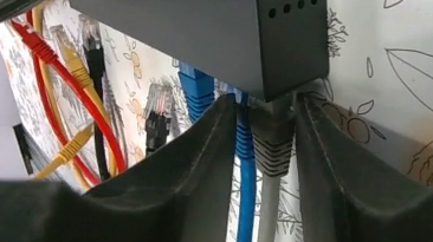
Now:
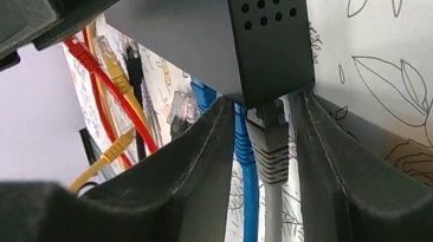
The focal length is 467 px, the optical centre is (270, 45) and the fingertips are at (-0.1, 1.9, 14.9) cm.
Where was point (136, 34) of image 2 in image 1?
[113, 19]
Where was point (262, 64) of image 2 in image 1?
[281, 54]
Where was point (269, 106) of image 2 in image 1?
[281, 99]
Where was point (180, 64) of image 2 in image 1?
[171, 52]
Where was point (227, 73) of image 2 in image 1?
[239, 63]
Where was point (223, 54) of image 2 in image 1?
[236, 43]
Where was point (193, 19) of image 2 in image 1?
[199, 4]
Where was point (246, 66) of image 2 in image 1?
[267, 56]
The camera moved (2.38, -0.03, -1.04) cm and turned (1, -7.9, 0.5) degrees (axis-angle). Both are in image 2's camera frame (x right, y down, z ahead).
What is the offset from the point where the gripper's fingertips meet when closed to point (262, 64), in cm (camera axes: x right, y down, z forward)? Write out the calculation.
Same point in image 1: (281, 54)
Lens distortion: small
Corrected for the turn = (281, 54) rotated by (-1, 7.9, -0.5) degrees = (346, 62)
Shift in x = 346 - 262 = 84 px
Pixels from centre = 346 - 270 = 76 px
Depth = (focal length × move right - pixels from centre × move ahead) / shift = (467 × 2.38 - 76 × (-1.04)) / 84 = (1111.46 - (-79.04)) / 84 = 1190.5 / 84 = 14.2 cm
Right of the camera = (x - centre x) × depth / focal length = (262 - 270) × 14.2 / 467 = -0.2 cm
Down from the camera = (y - centre y) × depth / focal length = (64 - 45) × 14.2 / 467 = 0.6 cm
From the fingertips = (right, down, depth) - fingertips = (-0.2, 0.6, 14.2) - (-0.1, 1.9, 14.9) = (-0.1, -1.3, -0.7) cm
Would closing now pinch that exact spot? maybe
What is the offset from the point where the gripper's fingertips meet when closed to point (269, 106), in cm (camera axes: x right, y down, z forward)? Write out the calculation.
Same point in image 1: (281, 99)
Lens distortion: small
Corrected for the turn = (281, 99) rotated by (-1, 7.9, -0.5) degrees = (347, 108)
Shift in x = 347 - 269 = 78 px
Pixels from centre = 347 - 270 = 77 px
Depth = (focal length × move right - pixels from centre × move ahead) / shift = (467 × 2.38 - 77 × (-1.04)) / 78 = (1111.46 - (-80.08)) / 78 = 1191.54 / 78 = 15.3 cm
Right of the camera = (x - centre x) × depth / focal length = (269 - 270) × 15.3 / 467 = 0.0 cm
Down from the camera = (y - centre y) × depth / focal length = (106 - 45) × 15.3 / 467 = 2.0 cm
From the fingertips = (right, down, depth) - fingertips = (0.0, 2.0, 15.3) - (-0.1, 1.9, 14.9) = (0.1, 0.1, 0.4) cm
Would closing now pinch that exact spot? yes
